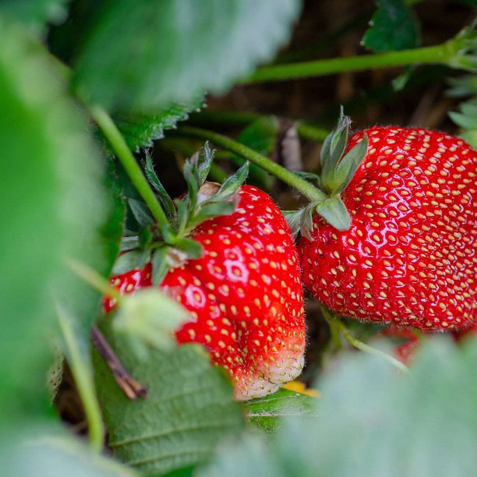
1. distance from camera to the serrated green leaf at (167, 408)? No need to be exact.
Roughly 17 centimetres.
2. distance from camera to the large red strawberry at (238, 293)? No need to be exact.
Roughly 18 centimetres.
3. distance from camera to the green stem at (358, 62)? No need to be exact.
Roughly 24 centimetres.
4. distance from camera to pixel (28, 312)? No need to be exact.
Roughly 13 centimetres.
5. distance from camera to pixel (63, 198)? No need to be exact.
Roughly 12 centimetres.
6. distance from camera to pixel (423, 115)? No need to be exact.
Roughly 30 centimetres.
